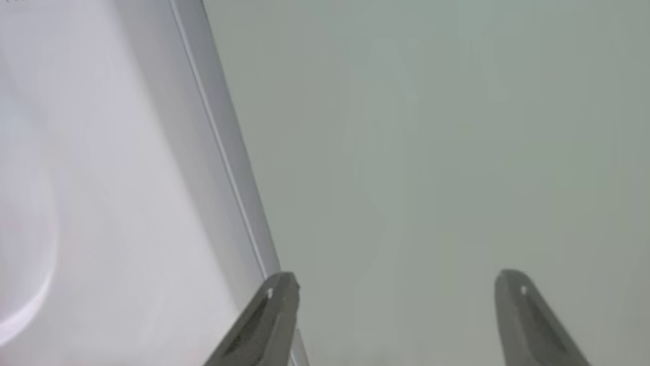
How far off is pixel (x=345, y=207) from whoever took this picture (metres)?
0.309 metres

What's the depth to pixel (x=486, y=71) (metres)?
0.252 metres

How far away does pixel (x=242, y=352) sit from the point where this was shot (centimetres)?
8.5 centimetres

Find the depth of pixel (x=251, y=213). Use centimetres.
32.7 centimetres

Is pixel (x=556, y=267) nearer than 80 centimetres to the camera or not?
yes

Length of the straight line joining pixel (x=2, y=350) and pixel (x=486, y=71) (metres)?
0.427 metres

